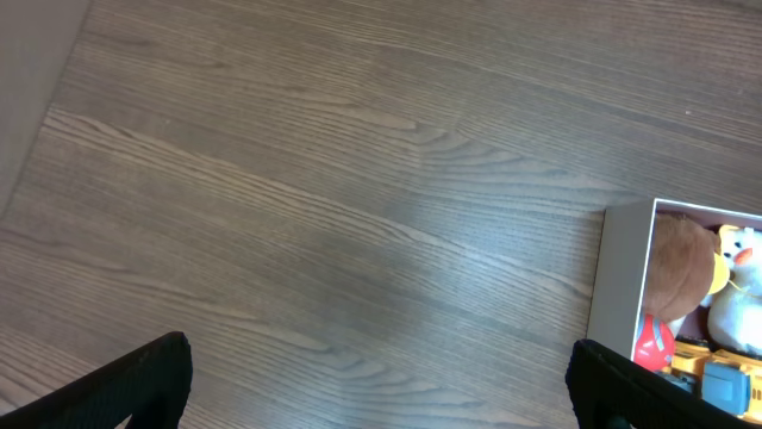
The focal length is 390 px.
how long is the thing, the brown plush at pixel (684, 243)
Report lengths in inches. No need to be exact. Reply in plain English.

Along its longest axis, the brown plush at pixel (684, 243) measures 4 in.

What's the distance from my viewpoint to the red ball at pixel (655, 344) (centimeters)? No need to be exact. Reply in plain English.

From the viewpoint of this photo, the red ball at pixel (655, 344) is 37 cm away.

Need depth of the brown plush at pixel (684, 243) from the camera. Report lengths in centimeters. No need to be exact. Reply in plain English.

The distance from the camera to the brown plush at pixel (684, 243) is 36 cm.

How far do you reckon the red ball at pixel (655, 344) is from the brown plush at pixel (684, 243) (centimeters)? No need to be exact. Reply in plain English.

Measured in 3D, the distance from the red ball at pixel (655, 344) to the brown plush at pixel (684, 243) is 10 cm.

